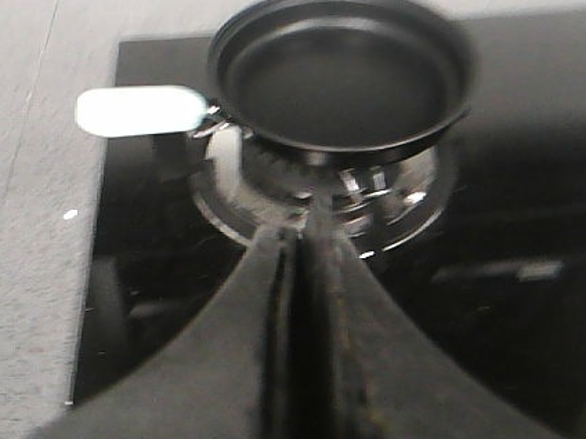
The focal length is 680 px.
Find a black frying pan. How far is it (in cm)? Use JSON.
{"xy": [344, 76], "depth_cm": 44.8}
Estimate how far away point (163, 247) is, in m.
0.408
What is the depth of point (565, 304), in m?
0.382
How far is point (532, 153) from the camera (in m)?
0.473
